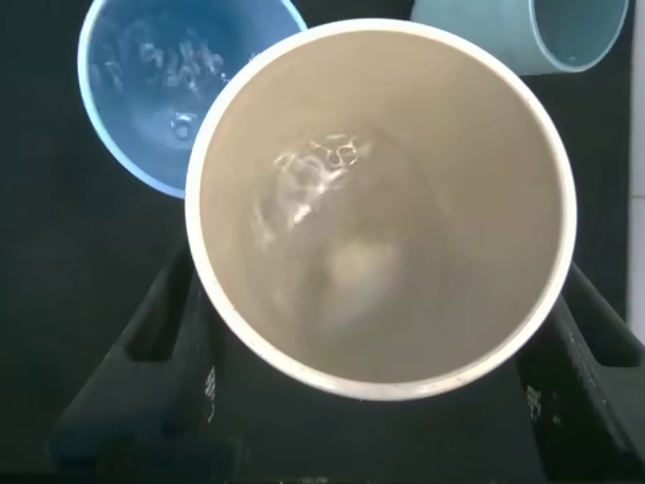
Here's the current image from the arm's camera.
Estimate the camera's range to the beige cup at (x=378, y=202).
12.6 cm
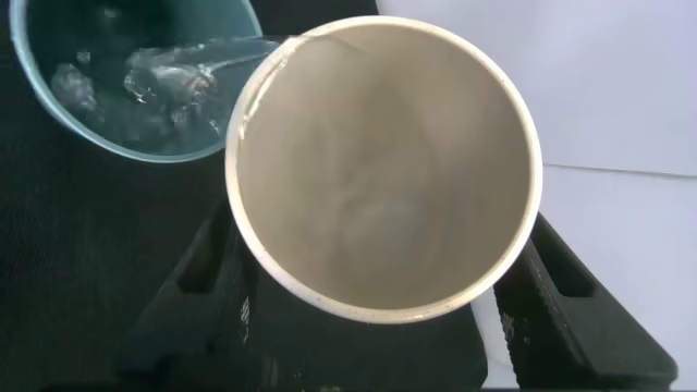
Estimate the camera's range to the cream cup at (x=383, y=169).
12.5 cm
